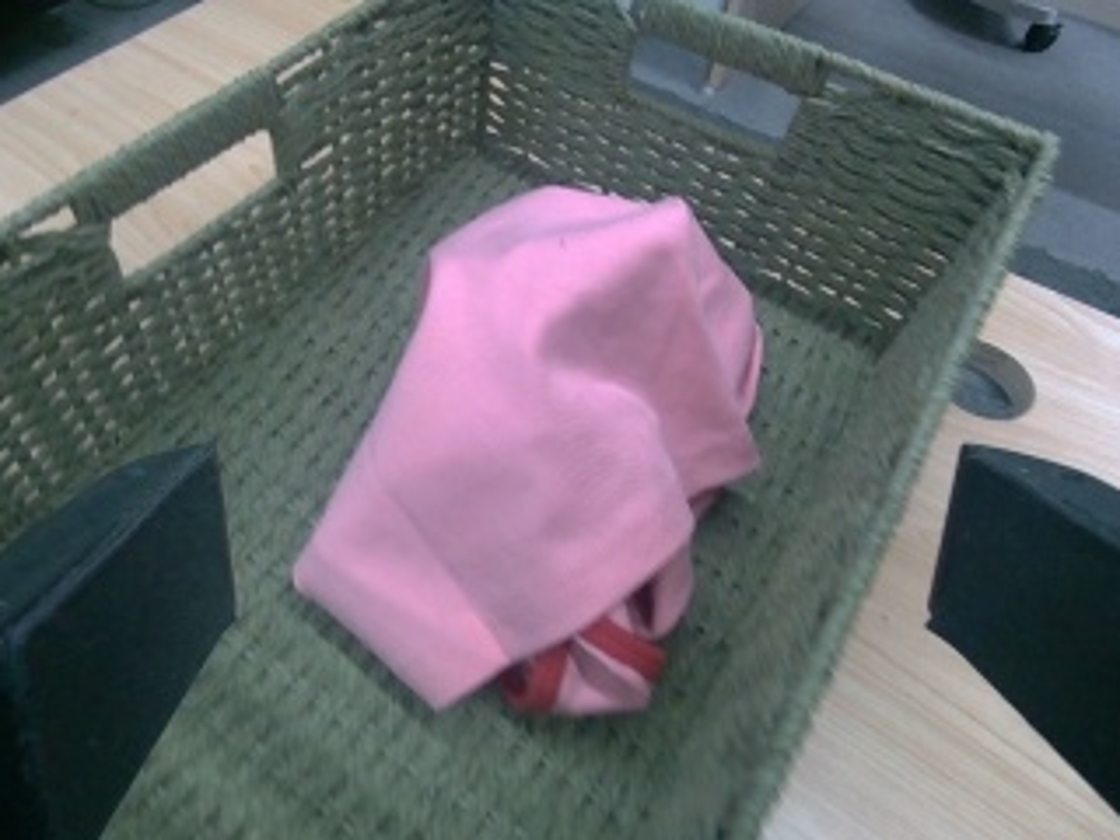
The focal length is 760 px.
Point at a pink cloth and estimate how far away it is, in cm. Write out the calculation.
Location: (561, 421)
Opposite edges: (441, 707), (663, 200)
Size in pixels = √((663 − 441)² + (707 − 200)²) = 553 px
Real size ≈ 18.1 cm
Depth = focal length × real size / size in pixels = 760 × 18.1 / 553 = 24.9 cm
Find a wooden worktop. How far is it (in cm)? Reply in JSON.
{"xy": [915, 726], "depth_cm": 27.1}
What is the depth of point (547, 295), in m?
0.239
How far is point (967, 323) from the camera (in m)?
0.218
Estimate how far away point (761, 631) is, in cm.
23.8
